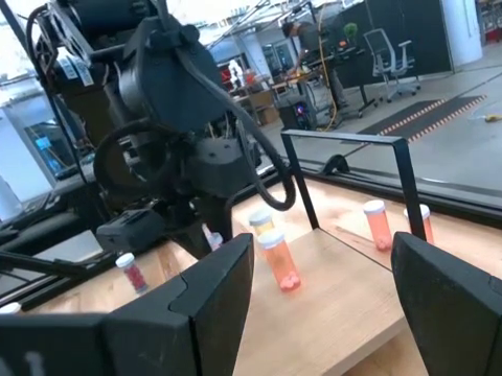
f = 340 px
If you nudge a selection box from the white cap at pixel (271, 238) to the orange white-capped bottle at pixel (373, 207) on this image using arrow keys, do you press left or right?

Right.

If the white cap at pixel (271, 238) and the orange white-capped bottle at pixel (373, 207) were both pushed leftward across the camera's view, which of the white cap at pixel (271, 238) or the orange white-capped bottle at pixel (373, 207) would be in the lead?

The white cap.

